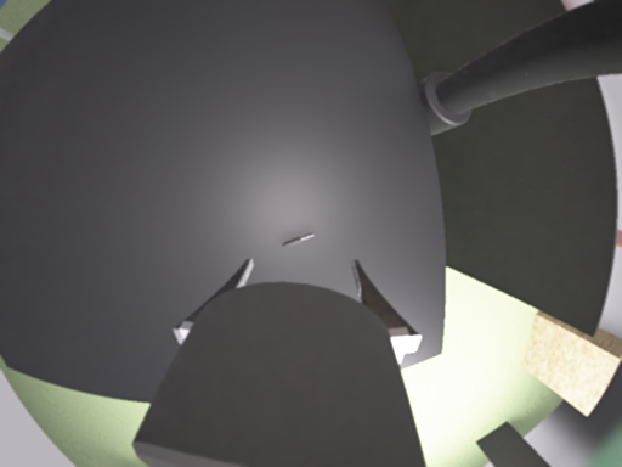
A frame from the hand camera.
Relative to the end effector, the plug falls on the left.
The TCP must translate sideways to align with the surface at (348, 23), by 57mm to the right.
Ignoring sideways offset, the plug is ahead of the fingertips along the tool axis by 129mm.
Compared with the jaws, the surface at (361, 248) is off to the right.
